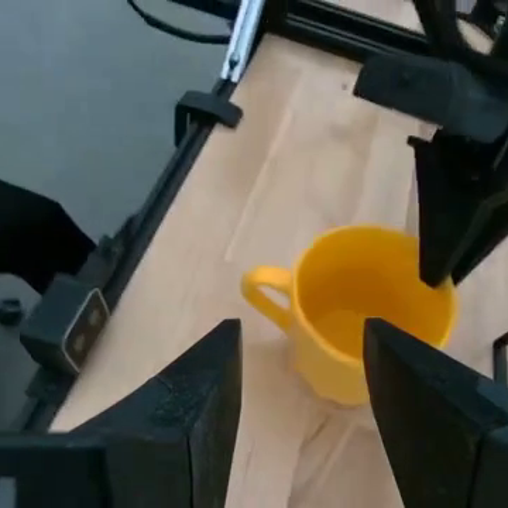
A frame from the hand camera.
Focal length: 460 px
Input: Distance of the wooden board near (304, 174) from the lens?
Output: around 411 millimetres
Input: Distance of the mug from the lens?
Output: around 297 millimetres
Input: pointing line of jaws within 20 millimetres of the wooden board near (304, 174)
Yes or no?
Output: no
Input: How much lateral travel brings the tool tip in line with the mug?
Output: 45 millimetres to the right
